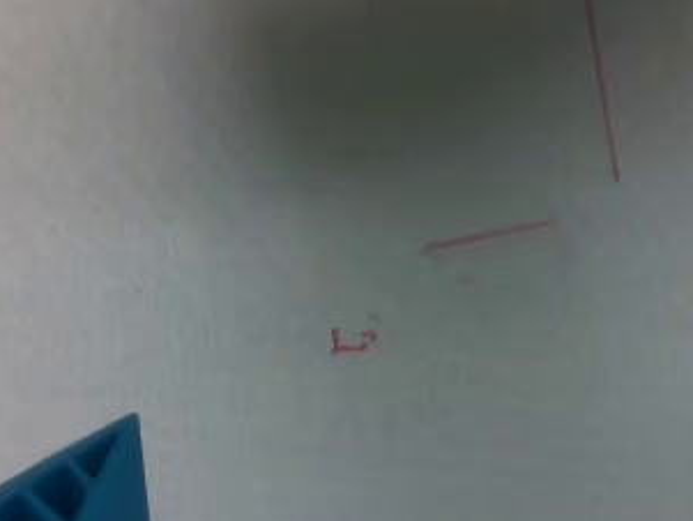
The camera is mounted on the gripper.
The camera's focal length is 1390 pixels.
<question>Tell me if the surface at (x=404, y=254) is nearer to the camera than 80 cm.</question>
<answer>Yes</answer>
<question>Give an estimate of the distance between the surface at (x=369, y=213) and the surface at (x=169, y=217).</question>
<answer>I get 5 cm.</answer>
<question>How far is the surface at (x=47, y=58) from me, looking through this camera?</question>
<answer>35 cm, roughly.</answer>
